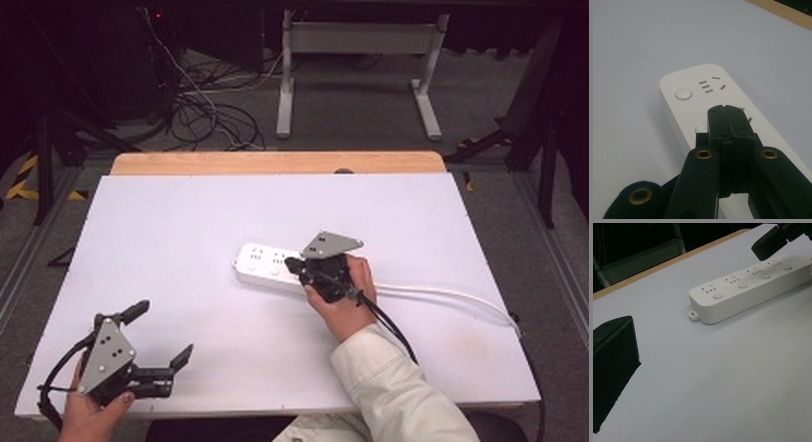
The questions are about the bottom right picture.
What is the distance between the camera and the power strip at (750, 287) in centimetres? Format: JSON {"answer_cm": 28.7}
What is the length of the power strip at (750, 287) at its widest or tallest, whichever is longer in centimetres? Format: JSON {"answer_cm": 20.5}
